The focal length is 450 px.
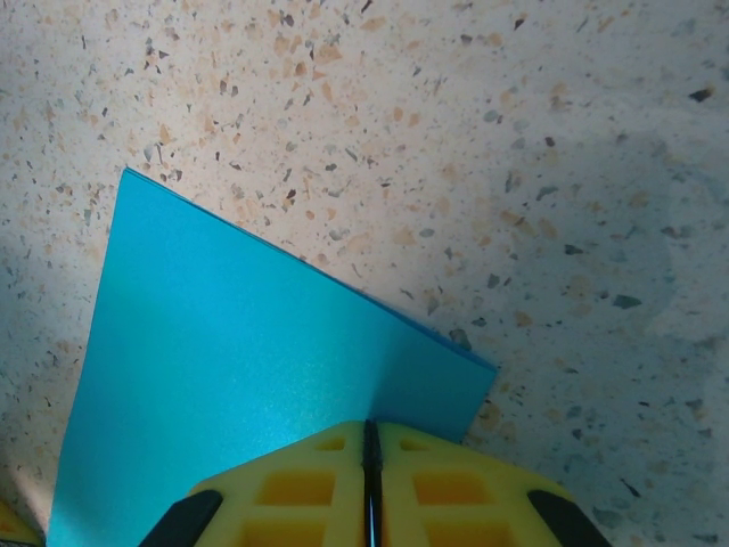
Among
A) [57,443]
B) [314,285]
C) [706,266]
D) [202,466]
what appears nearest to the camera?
[706,266]

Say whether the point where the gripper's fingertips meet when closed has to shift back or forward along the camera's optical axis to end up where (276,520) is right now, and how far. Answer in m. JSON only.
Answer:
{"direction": "back", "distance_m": 0.035}

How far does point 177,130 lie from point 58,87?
41mm

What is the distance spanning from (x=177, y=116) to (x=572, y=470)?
109mm

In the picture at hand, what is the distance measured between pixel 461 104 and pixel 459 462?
0.060 m

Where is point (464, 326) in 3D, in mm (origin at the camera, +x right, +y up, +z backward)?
(18, -9, -83)

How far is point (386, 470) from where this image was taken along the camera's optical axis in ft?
0.228

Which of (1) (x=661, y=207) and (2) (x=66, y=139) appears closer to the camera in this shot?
(1) (x=661, y=207)

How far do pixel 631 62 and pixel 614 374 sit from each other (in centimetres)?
5.0

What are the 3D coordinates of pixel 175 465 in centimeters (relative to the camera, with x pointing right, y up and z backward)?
(-5.1, -5.0, -11.8)

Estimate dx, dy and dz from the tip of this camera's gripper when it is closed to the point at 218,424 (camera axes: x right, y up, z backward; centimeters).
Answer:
(-3.8, -0.1, -1.6)

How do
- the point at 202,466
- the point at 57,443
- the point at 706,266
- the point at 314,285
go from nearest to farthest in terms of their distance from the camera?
the point at 706,266 → the point at 314,285 → the point at 202,466 → the point at 57,443

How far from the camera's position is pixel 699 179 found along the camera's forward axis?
0.066m

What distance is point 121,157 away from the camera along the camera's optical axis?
10.9 centimetres

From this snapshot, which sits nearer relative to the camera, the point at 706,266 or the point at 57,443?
the point at 706,266

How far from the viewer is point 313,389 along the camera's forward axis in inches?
3.81

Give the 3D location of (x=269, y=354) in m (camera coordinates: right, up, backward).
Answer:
(-0.022, -0.017, -0.100)

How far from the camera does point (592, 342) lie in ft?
0.246

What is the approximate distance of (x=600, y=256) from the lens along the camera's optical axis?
0.073m

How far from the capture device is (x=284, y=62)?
8.9cm

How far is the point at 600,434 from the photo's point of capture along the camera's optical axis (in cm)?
7.7

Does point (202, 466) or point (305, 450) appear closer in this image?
point (305, 450)

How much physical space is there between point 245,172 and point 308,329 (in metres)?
0.036

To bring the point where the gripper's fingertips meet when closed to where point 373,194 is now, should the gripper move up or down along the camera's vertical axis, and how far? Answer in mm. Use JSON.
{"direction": "up", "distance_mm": 51}

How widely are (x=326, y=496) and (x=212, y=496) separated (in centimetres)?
1.8

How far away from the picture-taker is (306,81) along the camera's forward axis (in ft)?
0.287

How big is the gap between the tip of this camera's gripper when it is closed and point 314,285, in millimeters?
35
